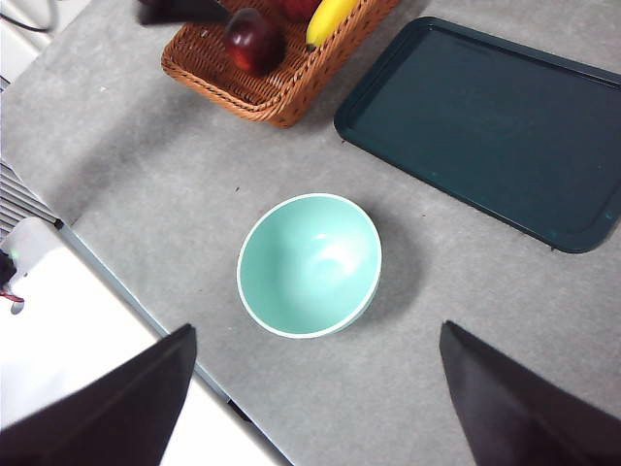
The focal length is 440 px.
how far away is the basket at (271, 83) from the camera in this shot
The basket at (271, 83) sits about 0.50 meters away.
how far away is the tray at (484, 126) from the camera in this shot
The tray at (484, 126) sits about 0.40 meters away.
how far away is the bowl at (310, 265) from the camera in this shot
The bowl at (310, 265) sits about 0.40 meters away.
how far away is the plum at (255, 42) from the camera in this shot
The plum at (255, 42) sits about 0.46 meters away.
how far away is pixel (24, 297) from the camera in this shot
Pixel (24, 297) sits about 0.50 meters away.
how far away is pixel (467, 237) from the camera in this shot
Pixel (467, 237) sits about 0.37 meters away.
